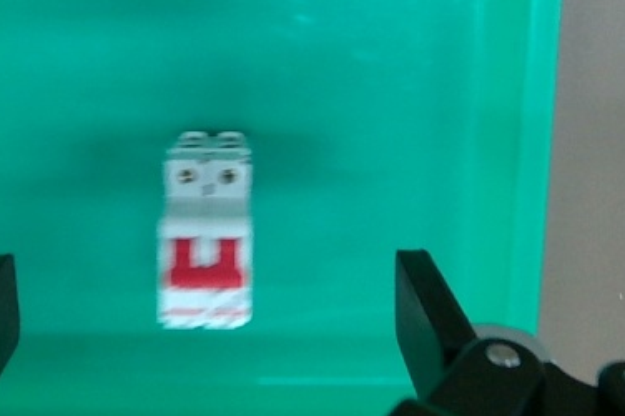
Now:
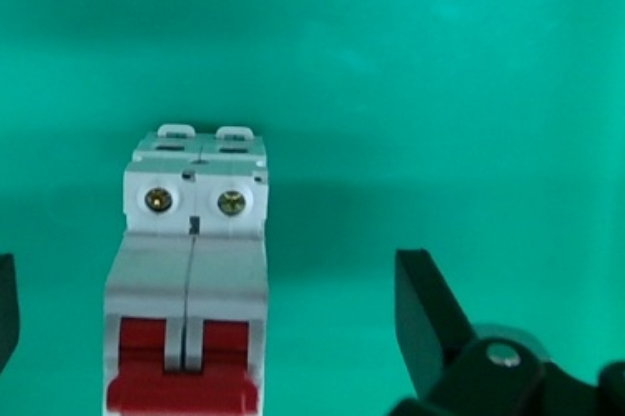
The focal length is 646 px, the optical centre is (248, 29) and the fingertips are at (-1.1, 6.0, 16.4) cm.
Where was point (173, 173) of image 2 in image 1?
[193, 160]
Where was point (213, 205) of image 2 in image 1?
[218, 177]
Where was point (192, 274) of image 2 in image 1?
[207, 214]
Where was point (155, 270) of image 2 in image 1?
[185, 213]
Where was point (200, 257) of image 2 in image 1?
[211, 205]
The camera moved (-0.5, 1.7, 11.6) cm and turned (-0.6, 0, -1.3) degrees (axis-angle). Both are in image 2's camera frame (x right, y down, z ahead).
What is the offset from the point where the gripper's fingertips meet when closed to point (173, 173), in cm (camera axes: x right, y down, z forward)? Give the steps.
Same point in image 1: (193, 160)
Lens distortion: small, but there's too little parallax to triangulate reliably
Estimated depth: about 15.9 cm
Right of the camera = (x - centre x) * depth / focal length = (173 - 248) * 15.9 / 646 = -1.8 cm
Down from the camera = (y - centre y) * depth / focal length = (173 - 29) * 15.9 / 646 = 3.5 cm
From the fingertips = (right, down, depth) - fingertips = (-1.8, 3.5, 15.9) - (-1.1, 6.0, 16.4) = (-0.7, -2.5, -0.5) cm
Between the fingers? no
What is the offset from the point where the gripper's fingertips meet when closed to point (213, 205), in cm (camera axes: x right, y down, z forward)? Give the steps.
Same point in image 1: (218, 177)
Lens distortion: small, but there's too little parallax to triangulate reliably
Estimated depth: about 15.8 cm
Right of the camera = (x - centre x) * depth / focal length = (213 - 248) * 15.8 / 646 = -0.9 cm
Down from the camera = (y - centre y) * depth / focal length = (205 - 29) * 15.8 / 646 = 4.3 cm
From the fingertips = (right, down, depth) - fingertips = (-0.9, 4.3, 15.8) - (-1.1, 6.0, 16.4) = (0.2, -1.7, -0.6) cm
Between the fingers? maybe
